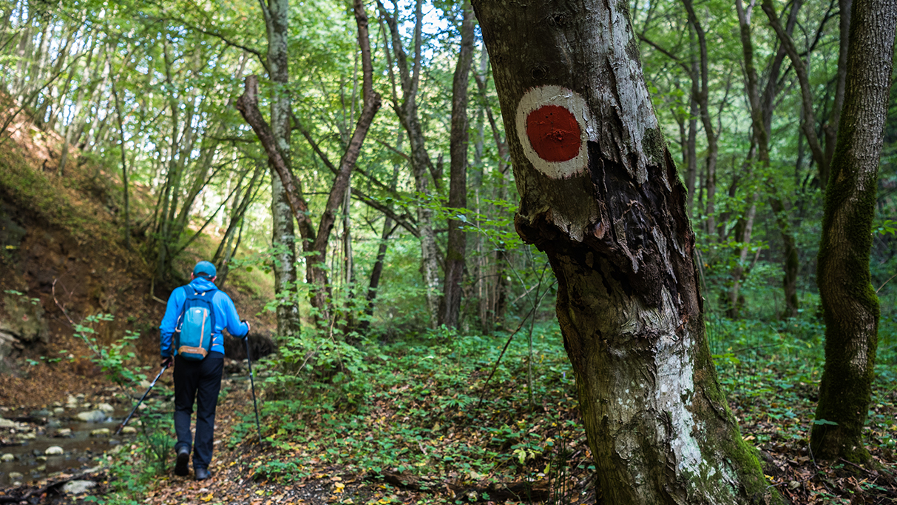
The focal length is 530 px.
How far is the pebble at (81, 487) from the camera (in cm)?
559.8
